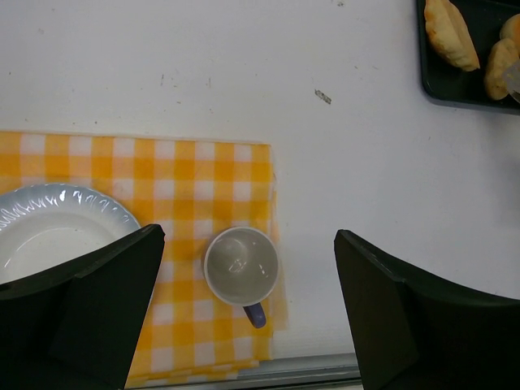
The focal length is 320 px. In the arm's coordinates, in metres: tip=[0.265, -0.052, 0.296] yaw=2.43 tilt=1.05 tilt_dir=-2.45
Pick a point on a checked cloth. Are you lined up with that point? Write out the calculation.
Checked cloth: at (162, 170)
Where the gripper would land if lowered straight down: (196, 239)
Offset right in the image ≈ -0.045 m
Offset up in the image ≈ 0.086 m
Image right, in the arm's axes = (cos(yaw), sin(yaw)) = (cos(2.43), sin(2.43)) = (-0.757, 0.653)
Image up, in the arm's axes = (-sin(yaw), cos(yaw)) = (-0.653, -0.757)
Move = offset right × image right + offset up × image up = -0.045 × (-0.757, 0.653) + 0.086 × (-0.653, -0.757) = (-0.022, -0.094) m
Goal = tip + move = (0.265, -0.052) + (-0.022, -0.094) = (0.243, -0.146) m
Length of the move = √((-0.022)² + (-0.094)²) = 0.097 m
Lined up (within 0.02 m)? 0.097 ≥ 0.02, so no
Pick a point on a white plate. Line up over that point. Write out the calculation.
White plate: at (81, 199)
Where the gripper would land if lowered straight down: (196, 239)
Offset right in the image ≈ -0.130 m
Offset up in the image ≈ 0.042 m
Image right, in the arm's axes = (cos(yaw), sin(yaw)) = (cos(2.43), sin(2.43)) = (-0.757, 0.653)
Image up, in the arm's axes = (-sin(yaw), cos(yaw)) = (-0.653, -0.757)
Move = offset right × image right + offset up × image up = -0.130 × (-0.757, 0.653) + 0.042 × (-0.653, -0.757) = (0.071, -0.117) m
Goal = tip + move = (0.265, -0.052) + (0.071, -0.117) = (0.336, -0.169) m
Length of the move = √(0.071² + (-0.117)²) = 0.137 m
Lined up before the move (within 0.02 m)? 0.137 ≥ 0.02, so no
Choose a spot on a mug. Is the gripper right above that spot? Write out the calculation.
Mug: at (241, 268)
Where the gripper would land if lowered straight down: (196, 239)
Offset right in the image ≈ 0.055 m
Offset up in the image ≈ -0.035 m
Image right, in the arm's axes = (cos(yaw), sin(yaw)) = (cos(2.43), sin(2.43)) = (-0.757, 0.653)
Image up, in the arm's axes = (-sin(yaw), cos(yaw)) = (-0.653, -0.757)
Move = offset right × image right + offset up × image up = 0.055 × (-0.757, 0.653) + (-0.035) × (-0.653, -0.757) = (-0.019, 0.062) m
Goal = tip + move = (0.265, -0.052) + (-0.019, 0.062) = (0.246, 0.010) m
Length of the move = √((-0.019)² + 0.062²) = 0.065 m
Lined up (within 0.02 m)? 0.065 ≥ 0.02, so no
